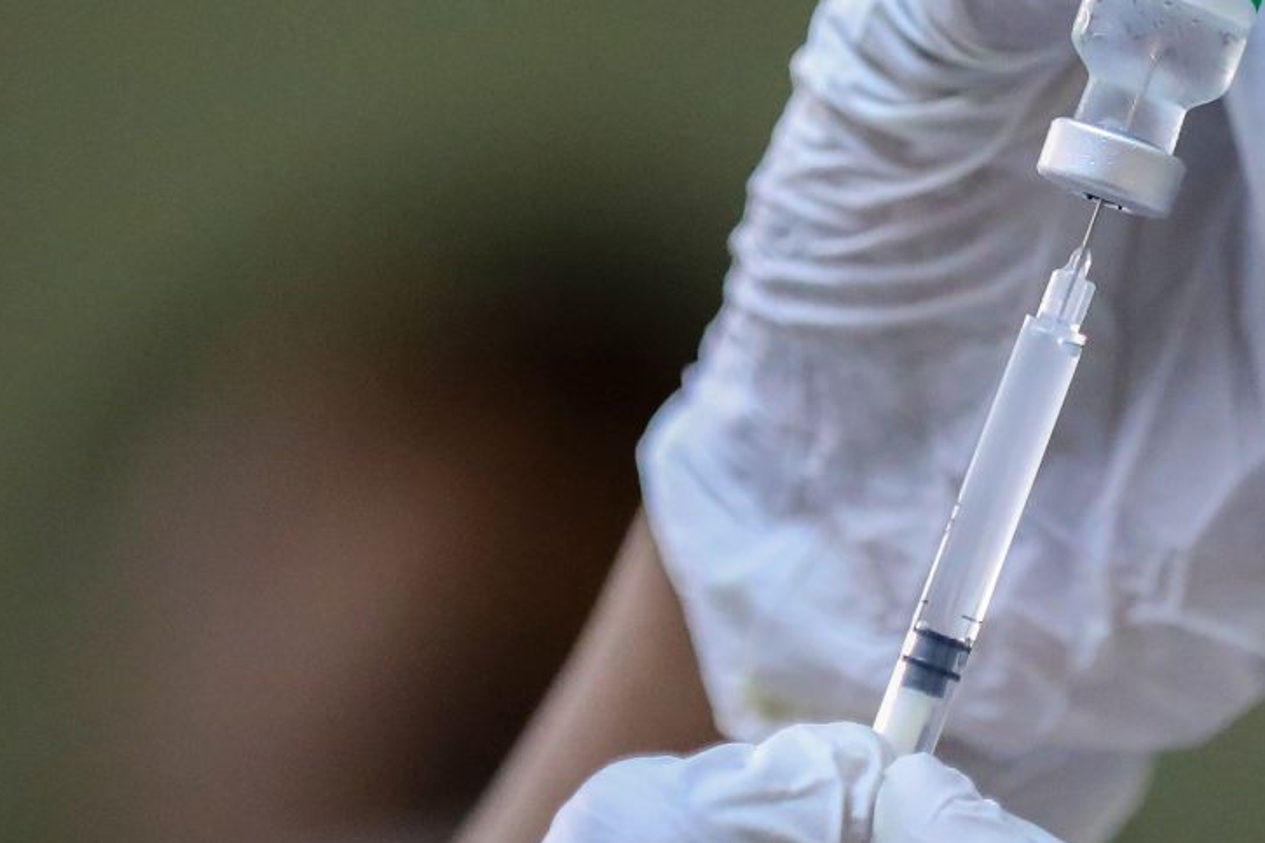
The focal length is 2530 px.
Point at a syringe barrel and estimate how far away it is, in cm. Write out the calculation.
Pixel: (1005, 461)
Opposite edges: (911, 660), (1080, 255)
Size in pixels = sqrt((1080 - 911)^2 + (660 - 255)^2) = 439 px
Actual size ≈ 4.1 cm
Distance from the camera = focal length * actual size / size in pixels = 2530 * 4.1 / 439 = 23.6 cm
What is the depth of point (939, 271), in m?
0.30
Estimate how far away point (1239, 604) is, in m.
0.29
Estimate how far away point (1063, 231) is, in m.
0.30
